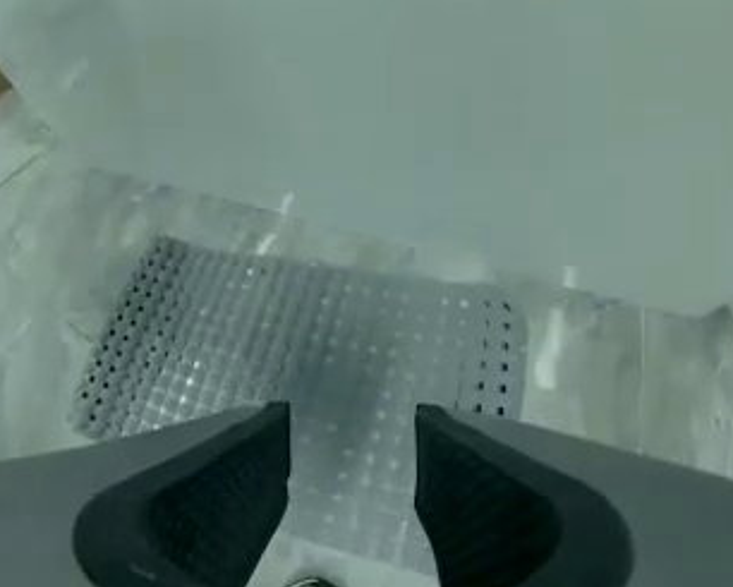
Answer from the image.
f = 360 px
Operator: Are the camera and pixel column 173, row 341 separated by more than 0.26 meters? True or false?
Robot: true
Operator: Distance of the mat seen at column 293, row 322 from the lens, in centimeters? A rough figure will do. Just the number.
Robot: 54
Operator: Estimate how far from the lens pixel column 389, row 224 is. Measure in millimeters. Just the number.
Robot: 530
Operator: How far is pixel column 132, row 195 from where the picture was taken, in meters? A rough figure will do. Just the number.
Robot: 0.75
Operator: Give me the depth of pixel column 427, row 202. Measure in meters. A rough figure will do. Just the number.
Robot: 0.46
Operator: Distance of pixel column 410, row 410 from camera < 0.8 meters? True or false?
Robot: true
